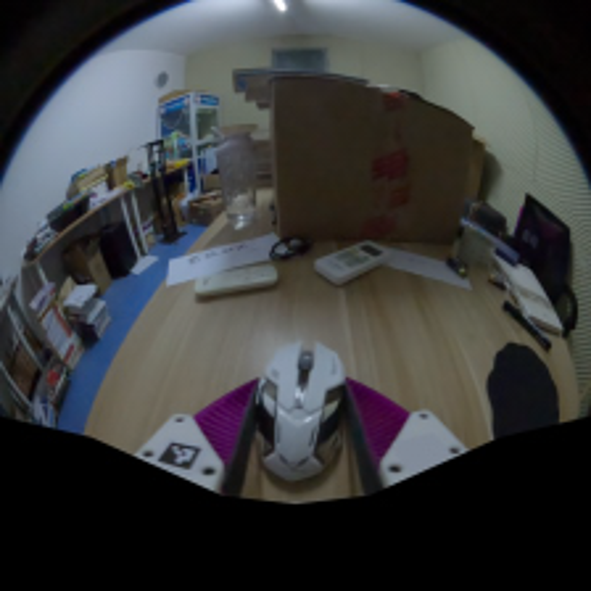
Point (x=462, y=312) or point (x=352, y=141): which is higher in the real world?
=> Point (x=352, y=141)
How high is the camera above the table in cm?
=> ~19.5 cm
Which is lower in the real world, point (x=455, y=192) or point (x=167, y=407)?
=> Point (x=167, y=407)
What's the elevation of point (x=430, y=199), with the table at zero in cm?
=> ~10.3 cm
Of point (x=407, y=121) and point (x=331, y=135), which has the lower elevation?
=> Point (x=331, y=135)
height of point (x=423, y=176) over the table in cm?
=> ~14.8 cm
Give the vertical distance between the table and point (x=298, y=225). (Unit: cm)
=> ~3.7 cm
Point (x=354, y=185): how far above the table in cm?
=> ~11.3 cm
